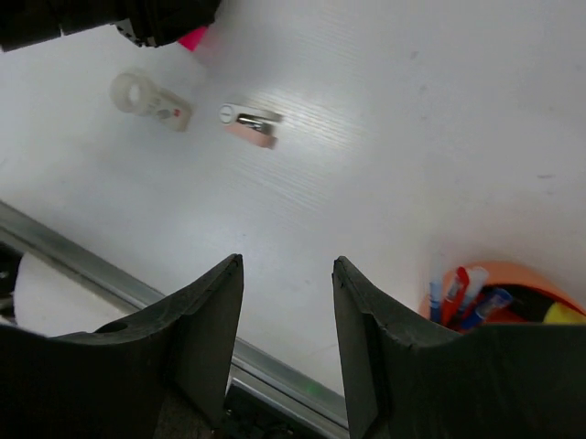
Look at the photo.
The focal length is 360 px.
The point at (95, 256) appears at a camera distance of 54 cm.
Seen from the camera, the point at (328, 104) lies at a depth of 40 cm.
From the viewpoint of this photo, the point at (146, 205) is 50 cm away.
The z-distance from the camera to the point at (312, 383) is 46 cm.
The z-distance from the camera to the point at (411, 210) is 39 cm.
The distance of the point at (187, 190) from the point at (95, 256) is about 20 cm.
